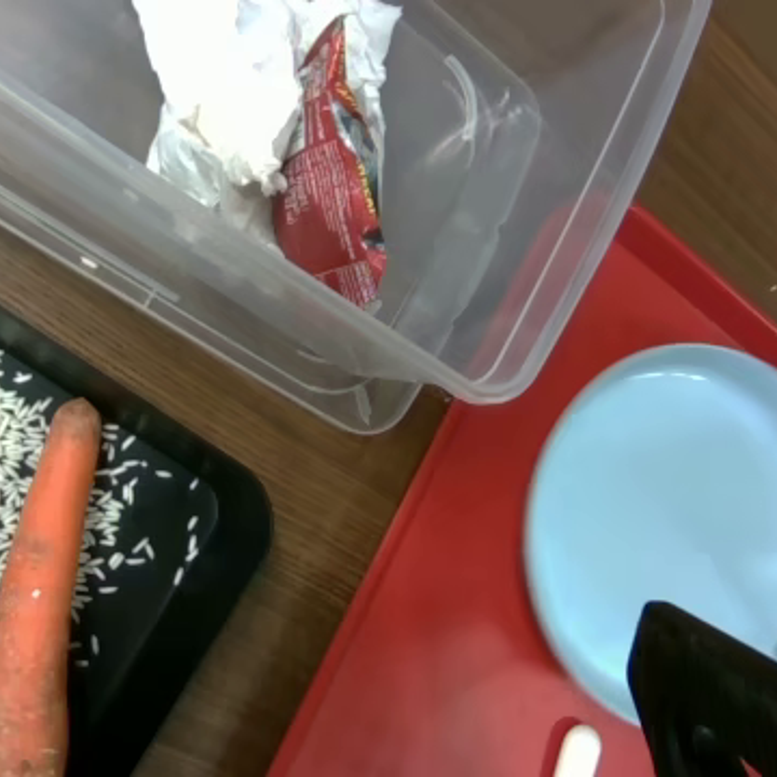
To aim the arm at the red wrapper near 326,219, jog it 0.011 metres to the right and 0.017 metres up.
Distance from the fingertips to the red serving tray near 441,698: 0.255 metres.
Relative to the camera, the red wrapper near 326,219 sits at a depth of 0.248 metres.
